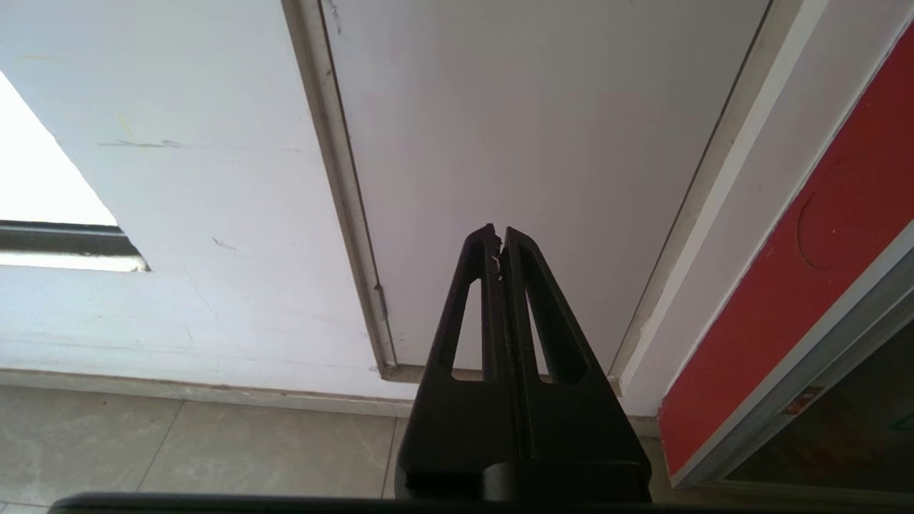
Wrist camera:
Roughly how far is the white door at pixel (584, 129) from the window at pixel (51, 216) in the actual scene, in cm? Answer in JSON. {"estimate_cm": 100.2}
